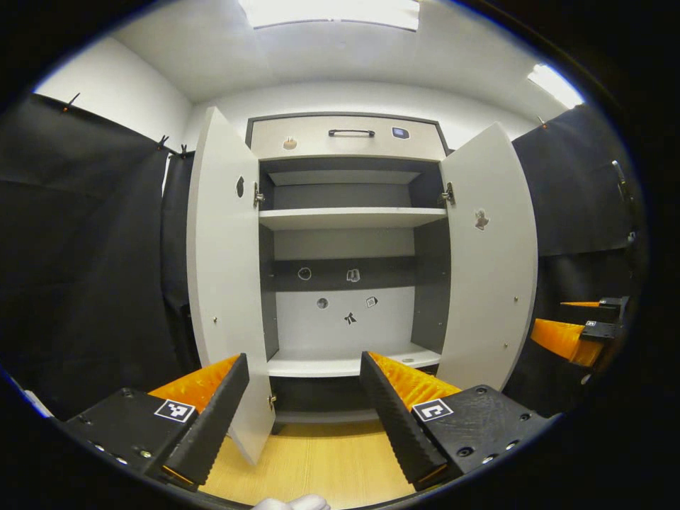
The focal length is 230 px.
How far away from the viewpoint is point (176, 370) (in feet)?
2.556

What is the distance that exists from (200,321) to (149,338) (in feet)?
2.940

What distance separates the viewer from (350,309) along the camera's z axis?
739 millimetres

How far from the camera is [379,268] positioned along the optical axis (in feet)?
2.472

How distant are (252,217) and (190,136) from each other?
170.2cm

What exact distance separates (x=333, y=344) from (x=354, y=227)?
0.453 m

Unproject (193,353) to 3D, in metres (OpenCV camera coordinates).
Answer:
(-0.717, 0.563, 0.856)

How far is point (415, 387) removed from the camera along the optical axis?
3.69 inches

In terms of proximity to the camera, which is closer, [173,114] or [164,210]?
[164,210]

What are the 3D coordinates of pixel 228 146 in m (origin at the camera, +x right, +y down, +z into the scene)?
(-0.180, -0.209, 0.307)

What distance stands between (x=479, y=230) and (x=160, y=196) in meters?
1.262

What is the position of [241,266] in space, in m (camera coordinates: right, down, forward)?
(-0.174, 0.023, 0.375)

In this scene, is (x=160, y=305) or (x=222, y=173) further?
(x=160, y=305)

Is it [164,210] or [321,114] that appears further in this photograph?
[164,210]

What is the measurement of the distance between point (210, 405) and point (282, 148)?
538mm

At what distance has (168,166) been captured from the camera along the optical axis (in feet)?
2.826

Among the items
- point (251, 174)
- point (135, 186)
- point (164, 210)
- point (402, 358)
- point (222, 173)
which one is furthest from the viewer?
point (164, 210)

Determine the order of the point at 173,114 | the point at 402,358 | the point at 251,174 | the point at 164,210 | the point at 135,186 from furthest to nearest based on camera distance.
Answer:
the point at 173,114, the point at 164,210, the point at 135,186, the point at 402,358, the point at 251,174

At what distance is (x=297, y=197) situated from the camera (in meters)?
0.700

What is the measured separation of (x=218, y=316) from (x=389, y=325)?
625 millimetres

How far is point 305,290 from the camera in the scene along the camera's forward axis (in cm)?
72.0

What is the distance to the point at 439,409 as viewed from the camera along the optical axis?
6.5 centimetres

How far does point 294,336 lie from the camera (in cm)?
71.0
